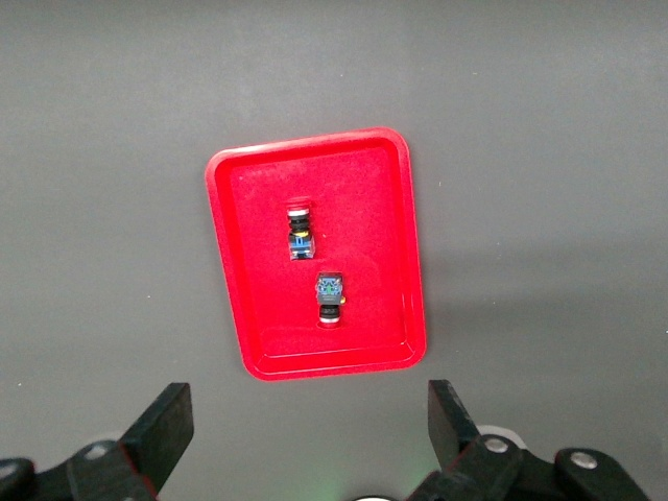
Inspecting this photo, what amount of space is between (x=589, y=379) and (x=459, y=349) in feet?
0.649

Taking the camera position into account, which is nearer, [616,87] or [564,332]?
[616,87]

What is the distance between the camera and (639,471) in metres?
0.623

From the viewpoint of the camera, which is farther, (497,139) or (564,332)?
(564,332)

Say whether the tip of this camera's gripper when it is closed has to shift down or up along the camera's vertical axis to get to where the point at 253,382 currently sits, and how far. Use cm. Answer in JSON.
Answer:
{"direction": "down", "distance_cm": 13.5}

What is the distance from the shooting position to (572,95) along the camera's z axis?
1.662ft

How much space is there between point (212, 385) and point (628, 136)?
26.79 inches

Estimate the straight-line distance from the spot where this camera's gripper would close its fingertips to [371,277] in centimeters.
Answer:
41.5

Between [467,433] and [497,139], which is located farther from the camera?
[497,139]

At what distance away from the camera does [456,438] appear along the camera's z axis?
115mm

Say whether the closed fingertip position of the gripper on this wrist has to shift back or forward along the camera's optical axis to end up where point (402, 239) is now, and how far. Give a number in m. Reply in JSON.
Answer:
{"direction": "forward", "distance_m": 0.387}

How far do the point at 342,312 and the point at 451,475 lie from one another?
0.503 m

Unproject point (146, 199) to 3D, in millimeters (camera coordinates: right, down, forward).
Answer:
(-268, -77, 565)

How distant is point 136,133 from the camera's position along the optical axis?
0.545 metres

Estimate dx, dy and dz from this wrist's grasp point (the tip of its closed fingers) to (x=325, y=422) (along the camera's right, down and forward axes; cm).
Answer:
(-0.9, 20.0, 46.9)

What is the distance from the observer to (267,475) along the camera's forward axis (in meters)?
0.662

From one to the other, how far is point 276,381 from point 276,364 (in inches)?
1.41

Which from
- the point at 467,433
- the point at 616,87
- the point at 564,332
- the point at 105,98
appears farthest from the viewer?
the point at 564,332

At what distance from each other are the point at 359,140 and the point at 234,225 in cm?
20.6

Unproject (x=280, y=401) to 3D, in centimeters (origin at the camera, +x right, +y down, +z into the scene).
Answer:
(-8.9, 22.8, 62.8)

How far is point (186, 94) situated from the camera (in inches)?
20.87

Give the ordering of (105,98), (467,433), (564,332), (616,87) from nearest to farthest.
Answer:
(467,433)
(616,87)
(105,98)
(564,332)

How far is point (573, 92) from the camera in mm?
506

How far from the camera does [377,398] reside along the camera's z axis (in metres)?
0.618

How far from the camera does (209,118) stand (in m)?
0.536

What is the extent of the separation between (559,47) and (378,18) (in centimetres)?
22.7

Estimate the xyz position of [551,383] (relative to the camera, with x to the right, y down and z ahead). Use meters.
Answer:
(0.319, 0.191, 0.597)
